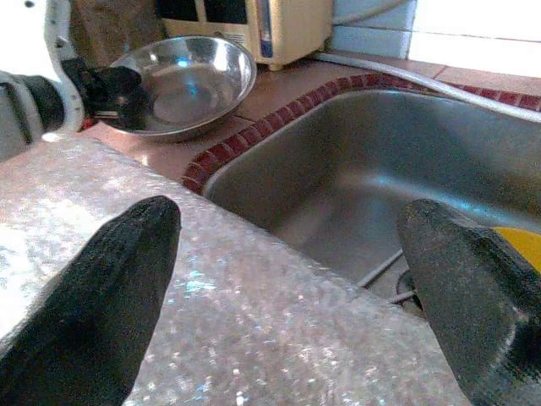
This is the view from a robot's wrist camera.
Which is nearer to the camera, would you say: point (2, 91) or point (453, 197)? point (2, 91)
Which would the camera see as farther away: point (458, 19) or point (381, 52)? point (381, 52)
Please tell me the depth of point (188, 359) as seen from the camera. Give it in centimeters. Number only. 12
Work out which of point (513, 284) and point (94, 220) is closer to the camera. point (513, 284)
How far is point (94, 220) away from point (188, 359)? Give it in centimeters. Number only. 9
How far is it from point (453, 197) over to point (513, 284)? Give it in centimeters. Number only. 42
